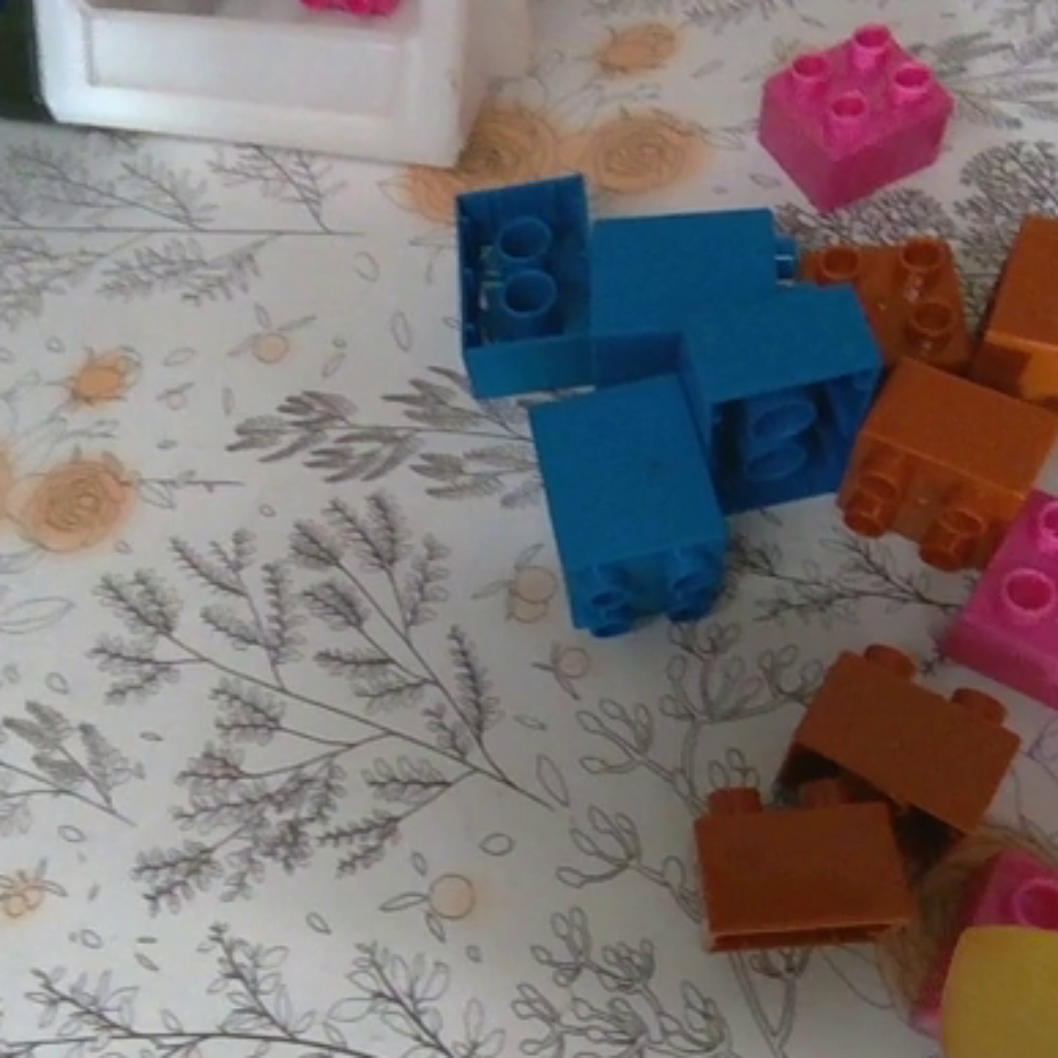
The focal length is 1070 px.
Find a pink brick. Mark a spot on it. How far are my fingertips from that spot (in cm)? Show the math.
Where the fingertips would meet: pixel (418, 991), depth ≈ 9.3 cm
Pink brick: pixel (854, 118), depth ≈ 24.3 cm
Ahead = object depth - fingertip depth = 24.3 - 9.3 = 15.0 cm
Right of the fingertips ≈ 10.2 cm
Down from the fingertips ≈ -14.2 cm
Total distance = √(ahead² + right² + down²) = √(15.0² + 10.2² + (-14.2)²) = 23.0 cm
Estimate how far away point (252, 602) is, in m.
0.251
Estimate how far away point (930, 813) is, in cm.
17.2
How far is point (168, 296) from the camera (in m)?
0.297
